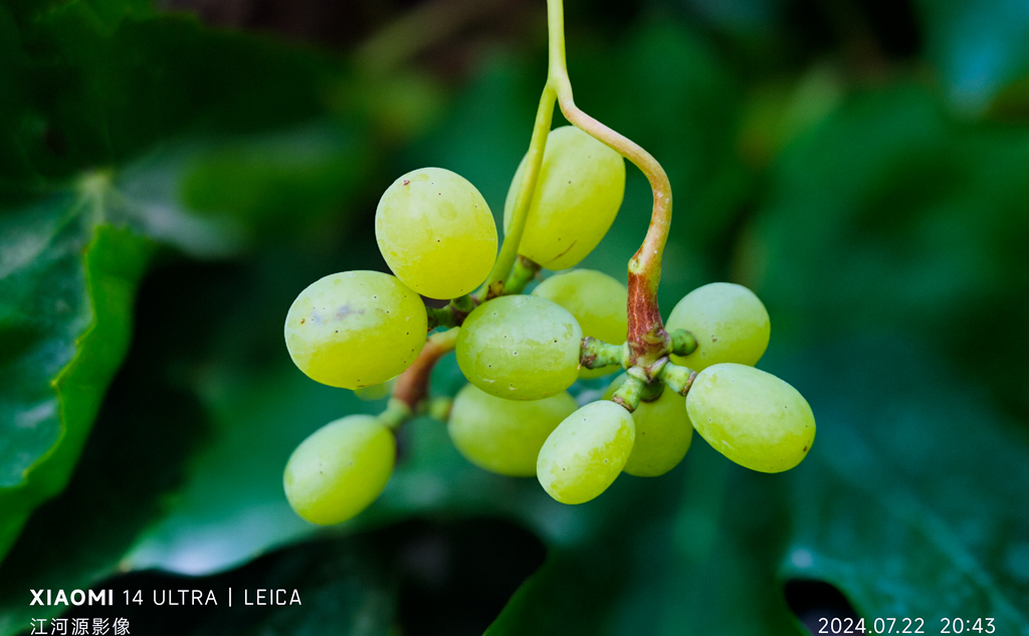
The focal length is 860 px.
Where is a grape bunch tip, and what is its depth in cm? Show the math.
Location: (530, 344)
Endpoints: (287, 328), (806, 401)
Apparent size = sqrt((806 - 287)**2 + (401 - 328)**2) = 524 px
True size ~ 6.9 cm
Distance from the camera = focal length * true size / apparent size = 860 * 6.9 / 524 = 11.3 cm
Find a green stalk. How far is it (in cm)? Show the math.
Location: (521, 198)
Endpoints: (491, 296), (550, 84)
Apparent size = sqrt((550 - 491)**2 + (296 - 84)**2) = 220 px
True size ~ 3.0 cm
Distance from the camera = focal length * true size / apparent size = 860 * 3.0 / 220 = 11.7 cm
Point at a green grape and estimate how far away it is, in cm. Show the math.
Location: (569, 199)
Endpoints: (543, 264), (593, 138)
Apparent size = sqrt((593 - 543)**2 + (264 - 138)**2) = 136 px
True size ~ 1.9 cm
Distance from the camera = focal length * true size / apparent size = 860 * 1.9 / 136 = 12.0 cm
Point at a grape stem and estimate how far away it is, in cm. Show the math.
Location: (422, 371)
Endpoints: (402, 403), (455, 328)
Apparent size = sqrt((455 - 402)**2 + (403 - 328)**2) = 92 px
True size ~ 1.4 cm
Distance from the camera = focal length * true size / apparent size = 860 * 1.4 / 92 = 13.1 cm
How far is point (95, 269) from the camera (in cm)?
15.1
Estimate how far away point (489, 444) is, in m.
0.130
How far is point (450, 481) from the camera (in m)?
0.168
